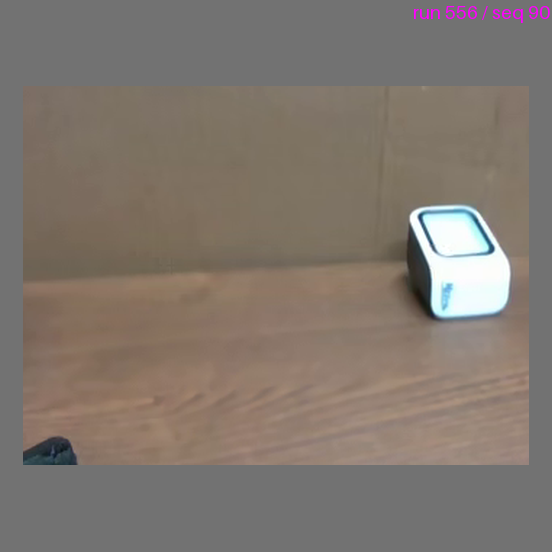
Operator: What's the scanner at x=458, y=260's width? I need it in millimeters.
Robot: 112
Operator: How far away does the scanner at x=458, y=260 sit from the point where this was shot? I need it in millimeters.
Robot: 501
